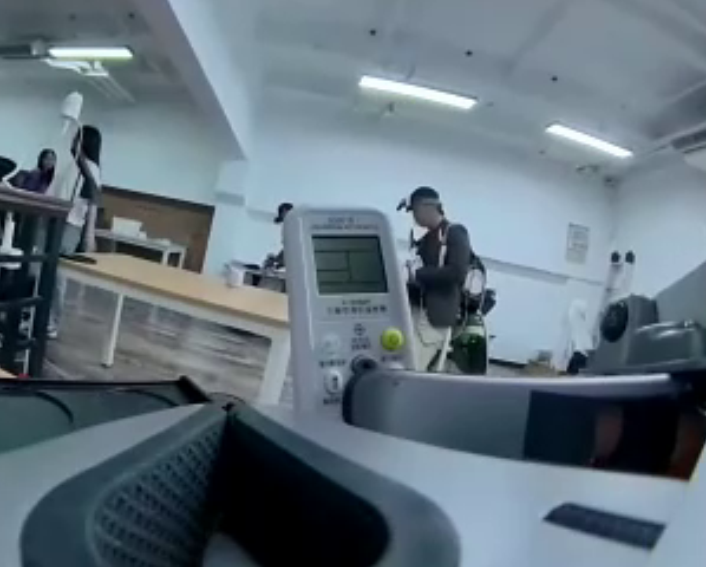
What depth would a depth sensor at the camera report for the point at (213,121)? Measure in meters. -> Maybe 3.40 m.
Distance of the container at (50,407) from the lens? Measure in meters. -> Around 0.21 m.
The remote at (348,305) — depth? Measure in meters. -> 0.15 m, roughly.
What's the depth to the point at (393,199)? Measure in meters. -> Close to 5.47 m.
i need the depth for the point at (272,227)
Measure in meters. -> 5.15 m from the camera.
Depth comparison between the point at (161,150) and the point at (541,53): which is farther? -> The point at (161,150) is deeper.
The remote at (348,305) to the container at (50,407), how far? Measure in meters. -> About 0.26 m apart.
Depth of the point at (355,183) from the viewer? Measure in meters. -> Maybe 5.32 m.
